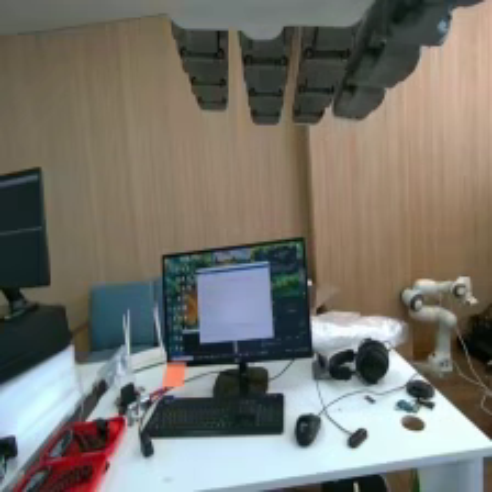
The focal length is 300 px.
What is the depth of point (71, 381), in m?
1.266
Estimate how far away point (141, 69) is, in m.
2.780
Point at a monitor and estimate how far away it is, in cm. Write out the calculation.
Pixel: (238, 304)
Edge pixels: (164, 312), (307, 302)
Size in the image = sqrt((307 - 164)^2 + (312 - 302)^2) = 143 px
Real size: about 53.5 cm
Distance = focal length * real size / size in the image = 300 * 53.5 / 143 = 112.2 cm
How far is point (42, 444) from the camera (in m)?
0.961
